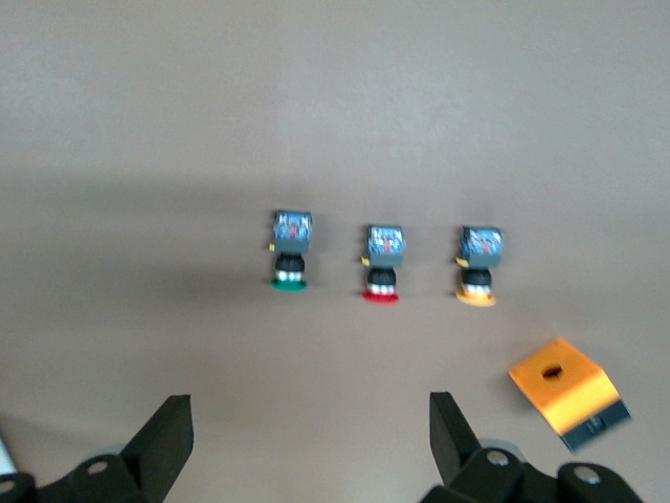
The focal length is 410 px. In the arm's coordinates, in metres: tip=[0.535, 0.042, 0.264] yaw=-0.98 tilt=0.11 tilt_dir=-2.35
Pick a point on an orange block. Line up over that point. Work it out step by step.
Orange block: at (568, 390)
Spot straight below the gripper: (318, 253)
Gap right in the picture ≈ 0.242 m
Gap up in the picture ≈ -0.127 m
Picture right, in the arm's axes = (cos(yaw), sin(yaw)) = (cos(-0.98), sin(-0.98)) = (0.557, -0.830)
Picture up, in the arm's axes = (-sin(yaw), cos(yaw)) = (0.830, 0.557)
Move = gap right × picture right + gap up × picture up = 0.242 × (0.557, -0.830) + (-0.127) × (0.830, 0.557) = (0.029, -0.272) m
New position = tip + move = (0.535, 0.042) + (0.029, -0.272) = (0.564, -0.230) m
Length of the move = √(0.029² + (-0.272)²) = 0.274 m
Lined up before moving (within 0.02 m)? 0.274 ≥ 0.02, so no
